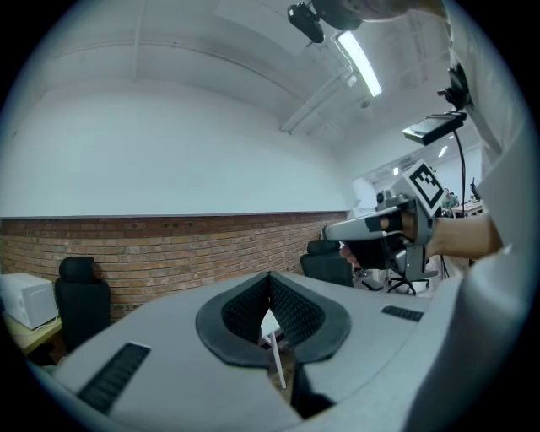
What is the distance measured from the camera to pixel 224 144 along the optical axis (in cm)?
112.5

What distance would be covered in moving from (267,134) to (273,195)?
2.960 ft

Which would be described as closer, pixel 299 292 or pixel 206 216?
pixel 299 292

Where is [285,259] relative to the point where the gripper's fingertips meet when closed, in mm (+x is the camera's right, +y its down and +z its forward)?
(184, 462, 1255)

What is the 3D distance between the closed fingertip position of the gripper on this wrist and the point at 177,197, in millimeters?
963

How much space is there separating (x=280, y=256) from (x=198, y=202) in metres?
0.968

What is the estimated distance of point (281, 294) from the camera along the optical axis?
0.300 ft

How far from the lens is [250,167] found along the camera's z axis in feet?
4.061

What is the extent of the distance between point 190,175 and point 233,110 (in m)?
1.113

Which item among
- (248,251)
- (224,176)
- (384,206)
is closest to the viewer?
(384,206)

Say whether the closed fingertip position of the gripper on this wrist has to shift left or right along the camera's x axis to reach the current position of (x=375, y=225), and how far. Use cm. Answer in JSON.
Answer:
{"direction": "right", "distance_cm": 11.4}

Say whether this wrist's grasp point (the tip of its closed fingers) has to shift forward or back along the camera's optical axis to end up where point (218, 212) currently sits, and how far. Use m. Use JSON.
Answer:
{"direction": "forward", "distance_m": 0.842}

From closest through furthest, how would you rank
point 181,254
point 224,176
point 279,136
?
point 181,254 → point 224,176 → point 279,136

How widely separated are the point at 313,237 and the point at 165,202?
1729 millimetres

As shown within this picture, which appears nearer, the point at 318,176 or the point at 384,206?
the point at 384,206

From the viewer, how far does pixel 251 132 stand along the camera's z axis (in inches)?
54.69

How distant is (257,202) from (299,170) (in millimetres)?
935

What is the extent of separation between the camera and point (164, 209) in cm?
72.7

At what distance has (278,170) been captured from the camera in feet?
4.798

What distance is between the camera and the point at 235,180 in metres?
1.105

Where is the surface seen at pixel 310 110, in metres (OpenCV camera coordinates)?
(0.603, -1.486, 1.500)

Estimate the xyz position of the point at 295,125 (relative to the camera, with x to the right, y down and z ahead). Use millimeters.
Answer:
(433, -1397, 1757)

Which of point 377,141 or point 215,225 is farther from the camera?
point 377,141

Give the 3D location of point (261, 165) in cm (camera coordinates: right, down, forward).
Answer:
(-7.9, -51.7, 132.9)

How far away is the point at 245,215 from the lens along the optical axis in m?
1.229

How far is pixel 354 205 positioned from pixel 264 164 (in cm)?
231.3

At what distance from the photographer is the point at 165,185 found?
0.757m
